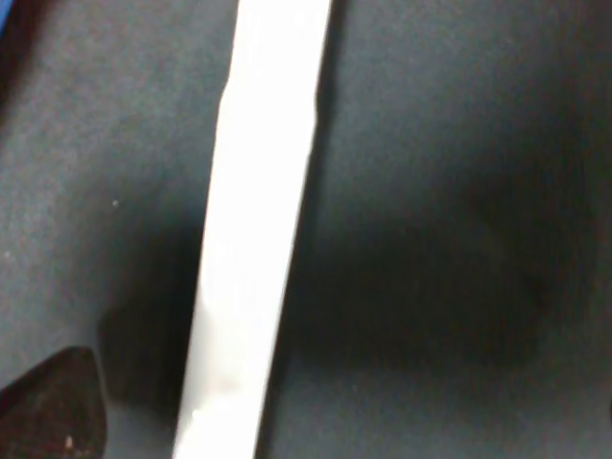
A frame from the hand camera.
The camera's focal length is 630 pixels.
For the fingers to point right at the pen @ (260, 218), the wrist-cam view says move up.
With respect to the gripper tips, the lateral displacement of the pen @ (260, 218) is 0.016 m to the left.
